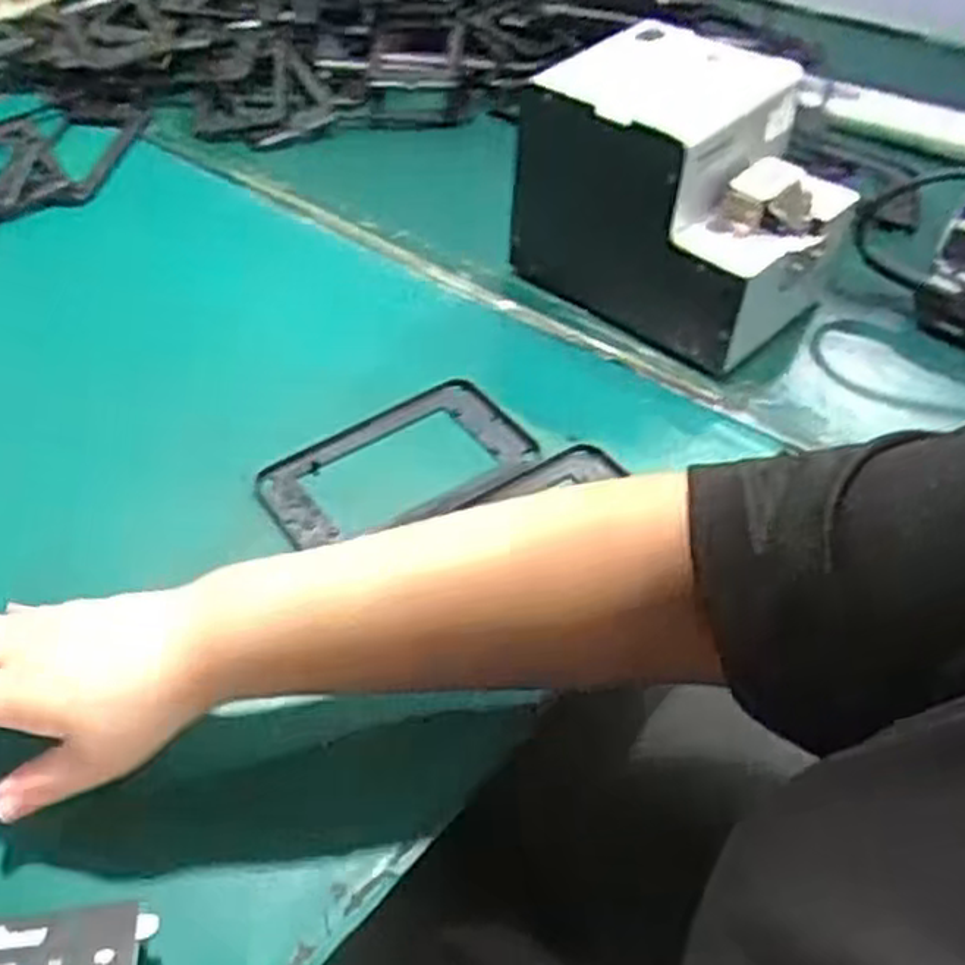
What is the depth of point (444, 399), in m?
0.58
